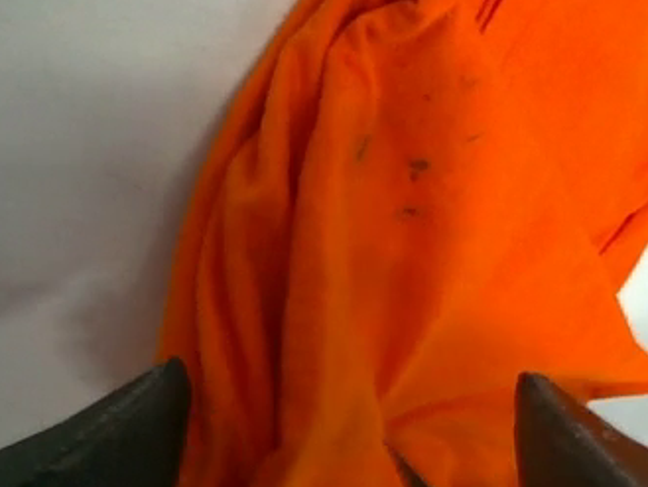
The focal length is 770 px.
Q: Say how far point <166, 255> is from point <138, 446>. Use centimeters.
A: approximately 7.8 centimeters
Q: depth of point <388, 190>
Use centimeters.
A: approximately 21.3 centimeters
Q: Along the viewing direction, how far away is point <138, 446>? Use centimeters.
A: approximately 11.9 centimeters
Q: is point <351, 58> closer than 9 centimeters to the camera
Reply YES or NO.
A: NO
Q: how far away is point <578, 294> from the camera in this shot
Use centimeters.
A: approximately 28.9 centimeters
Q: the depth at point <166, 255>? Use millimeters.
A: approximately 191 millimeters
